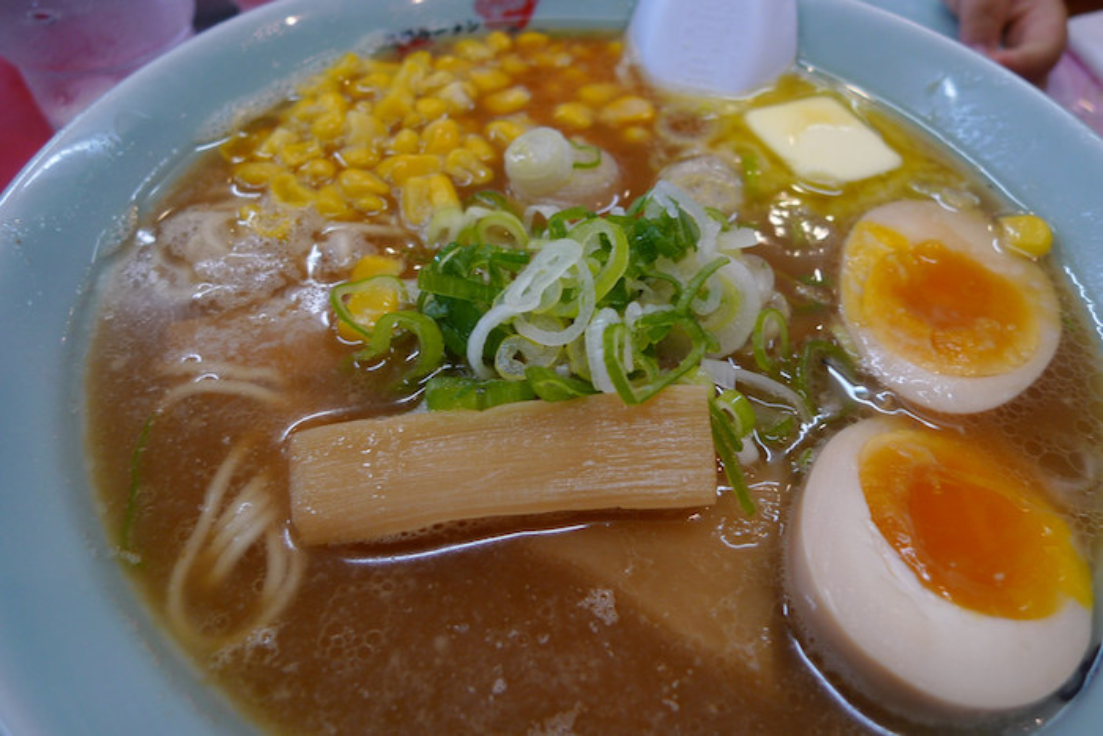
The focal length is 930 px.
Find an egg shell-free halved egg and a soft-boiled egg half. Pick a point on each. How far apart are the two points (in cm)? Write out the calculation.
Egg shell-free halved egg: pixel (909, 613), depth ≈ 12.6 cm
Soft-boiled egg half: pixel (935, 572), depth ≈ 12.9 cm
Difference across the image ≈ 0.7 cm
Depth difference = 12.9 - 12.6 = 0.3 cm
Distance = √(difference across the image² + depth difference²) = √(0.7² + 0.3²) = 0.8 cm
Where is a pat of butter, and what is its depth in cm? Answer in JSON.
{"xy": [823, 141], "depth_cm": 20.5}
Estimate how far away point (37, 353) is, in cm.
15.2
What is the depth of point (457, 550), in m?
0.143
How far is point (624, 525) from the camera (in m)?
0.146
